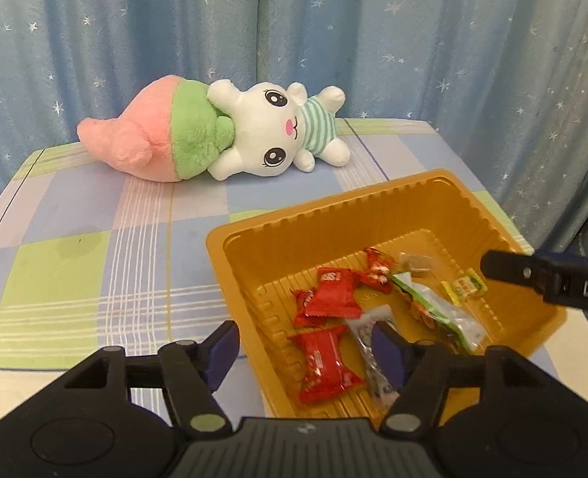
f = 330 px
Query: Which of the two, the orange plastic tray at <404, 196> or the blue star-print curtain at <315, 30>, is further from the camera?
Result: the blue star-print curtain
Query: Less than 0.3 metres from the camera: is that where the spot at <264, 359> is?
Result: yes
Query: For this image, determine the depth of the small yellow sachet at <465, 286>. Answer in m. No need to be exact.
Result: about 0.31 metres
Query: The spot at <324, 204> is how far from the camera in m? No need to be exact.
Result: about 0.30 metres
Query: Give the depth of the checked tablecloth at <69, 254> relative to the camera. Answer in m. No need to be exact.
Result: about 0.33 metres
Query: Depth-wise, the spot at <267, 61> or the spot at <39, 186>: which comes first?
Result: the spot at <39, 186>
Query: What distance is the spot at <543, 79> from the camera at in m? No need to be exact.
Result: about 0.55 metres
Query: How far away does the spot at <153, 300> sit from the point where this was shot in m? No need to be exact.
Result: about 0.30 metres
